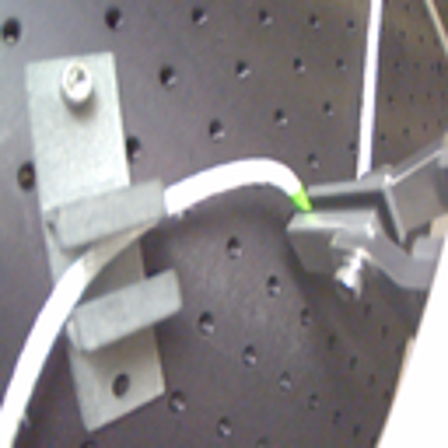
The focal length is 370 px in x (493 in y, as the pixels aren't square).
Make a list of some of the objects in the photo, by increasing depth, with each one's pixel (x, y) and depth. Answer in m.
gray metal bracket: [85, 222]; 0.082 m
gray metal bracket: [131, 309]; 0.089 m
silver screw: [75, 82]; 0.099 m
gray metal bracket: [75, 110]; 0.103 m

